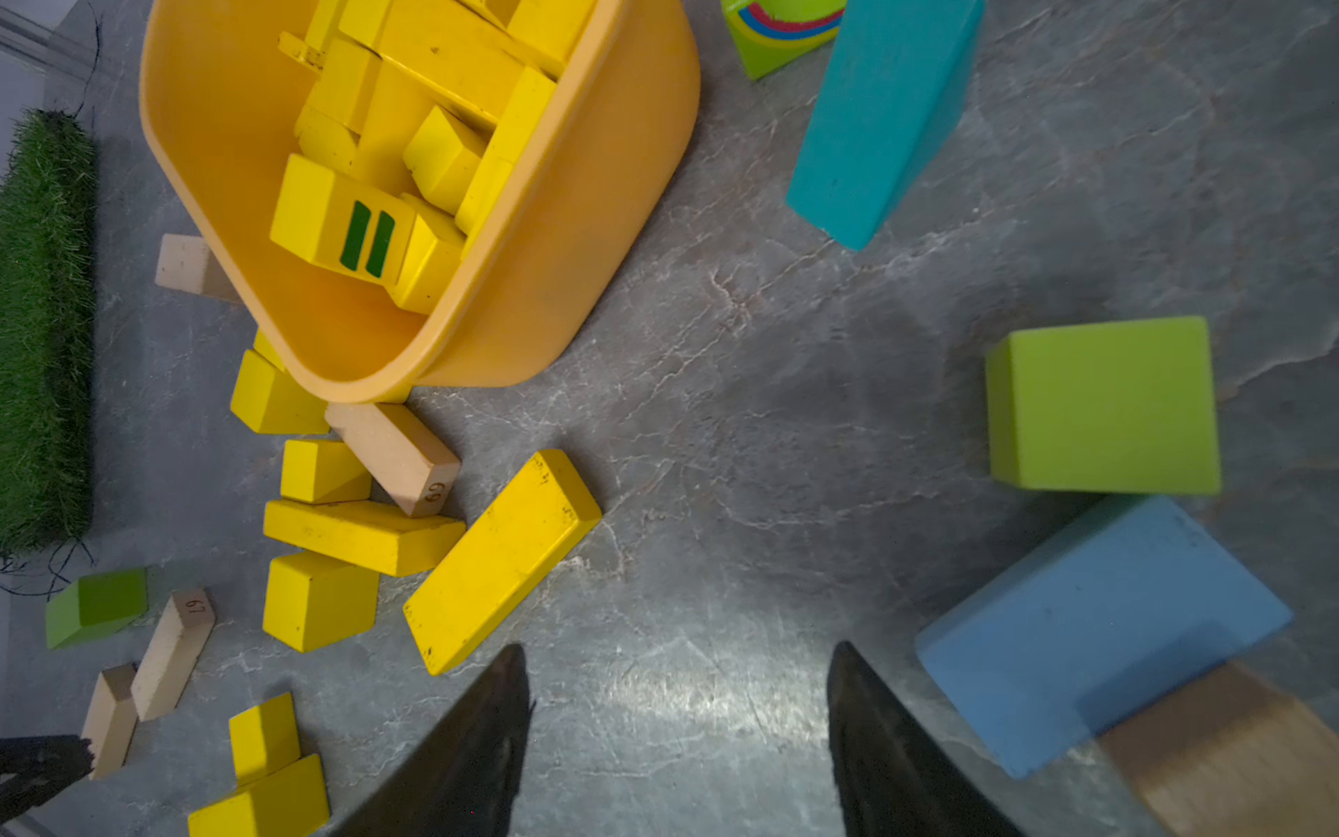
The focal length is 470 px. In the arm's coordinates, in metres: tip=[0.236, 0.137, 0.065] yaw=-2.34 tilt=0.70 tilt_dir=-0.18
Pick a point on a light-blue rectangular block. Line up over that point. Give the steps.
Light-blue rectangular block: pixel (1127, 605)
Where the gripper would land: (750, 602)
Error right in the image ≈ 0.084 m
Error up in the image ≈ 0.013 m
Image right, in the arm's axes = (cos(yaw), sin(yaw)) = (cos(-2.34), sin(-2.34)) = (-0.696, -0.718)
Image up, in the arm's axes = (-sin(yaw), cos(yaw)) = (0.718, -0.696)
Move = error right * image right + error up * image up = 0.084 * (-0.696, -0.718) + 0.013 * (0.718, -0.696) = (-0.049, -0.069) m
Goal = tip + move = (0.236, 0.137) + (-0.049, -0.069) = (0.187, 0.068) m
Distance to move = sqrt((-0.049)^2 + (-0.069)^2) = 0.085 m
Already lined up (within 0.02 m)? 0.085 >= 0.02, so no
